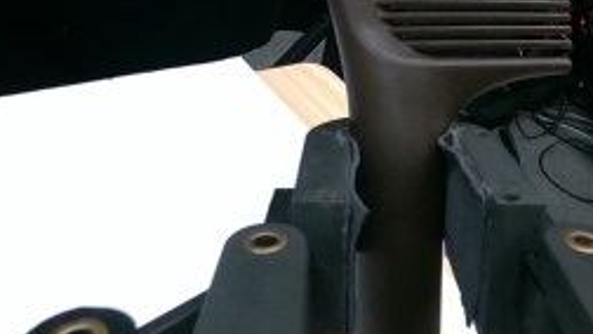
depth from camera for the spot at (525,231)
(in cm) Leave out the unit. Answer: 7.0
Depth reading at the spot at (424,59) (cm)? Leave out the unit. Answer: 8.9
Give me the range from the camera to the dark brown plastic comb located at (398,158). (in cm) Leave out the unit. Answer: 9.2
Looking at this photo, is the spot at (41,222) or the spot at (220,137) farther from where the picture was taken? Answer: spot at (220,137)
